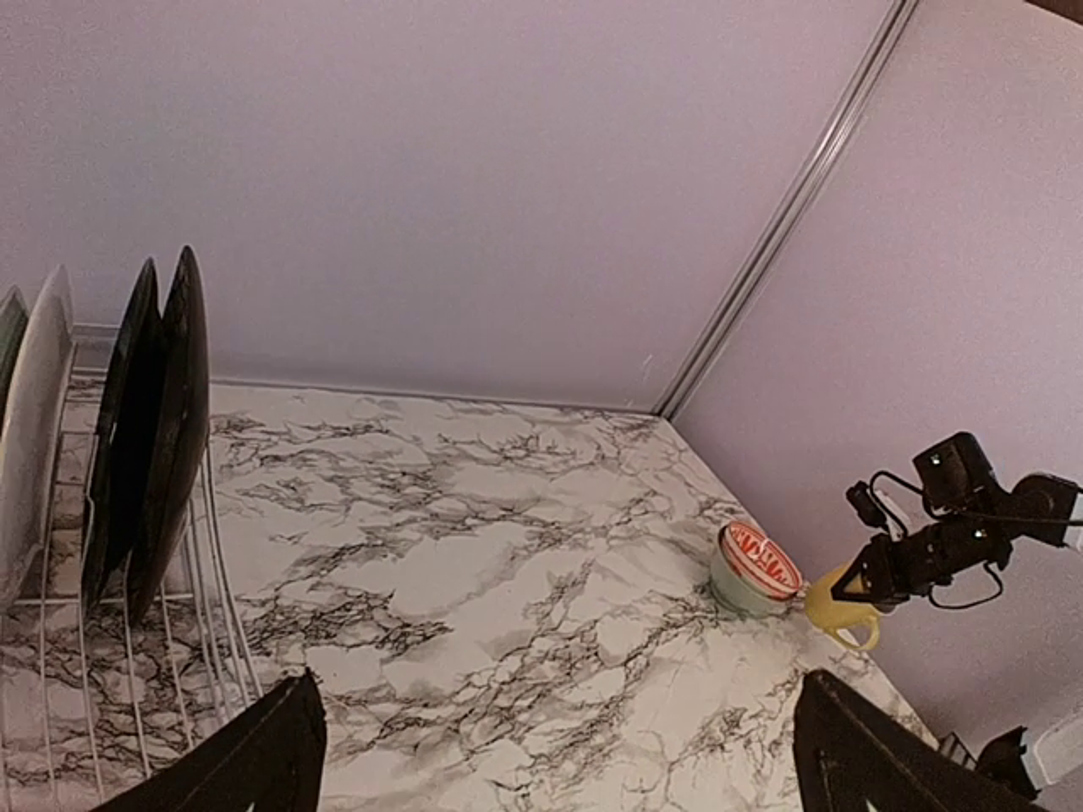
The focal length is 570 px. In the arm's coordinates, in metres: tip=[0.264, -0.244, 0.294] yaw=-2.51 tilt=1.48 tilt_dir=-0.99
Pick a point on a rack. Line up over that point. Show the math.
Rack: at (107, 697)
Spot straight below the gripper: below the picture
Offset right in the picture ≈ -0.172 m
Offset up in the picture ≈ 0.075 m
Picture right, in the arm's axes = (cos(yaw), sin(yaw)) = (cos(-2.51), sin(-2.51)) = (-0.807, -0.590)
Picture up, in the arm's axes = (-sin(yaw), cos(yaw)) = (0.590, -0.807)
Move = offset right · picture right + offset up · picture up = -0.172 · (-0.807, -0.590) + 0.075 · (0.590, -0.807) = (0.183, 0.041) m
Goal = tip + move = (0.264, -0.244) + (0.183, 0.041) = (0.447, -0.203) m
Length of the move = √(0.183² + 0.041²) = 0.188 m
Lined up to begin with (within 0.02 m)? 0.188 ≥ 0.02, so no
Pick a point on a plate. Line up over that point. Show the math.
Plate: at (126, 427)
Spot straight below the gripper: below the picture
Offset right in the picture ≈ -0.167 m
Offset up in the picture ≈ 0.124 m
Picture right, in the arm's axes = (cos(yaw), sin(yaw)) = (cos(-2.51), sin(-2.51)) = (-0.807, -0.590)
Picture up, in the arm's axes = (-sin(yaw), cos(yaw)) = (0.590, -0.807)
Move = offset right · picture right + offset up · picture up = -0.167 · (-0.807, -0.590) + 0.124 · (0.590, -0.807) = (0.208, -0.002) m
Goal = tip + move = (0.264, -0.244) + (0.208, -0.002) = (0.472, -0.246) m
Length of the move = √(0.208² + (-0.002)²) = 0.208 m
Lined up to begin with (within 0.02 m)? 0.208 ≥ 0.02, so no
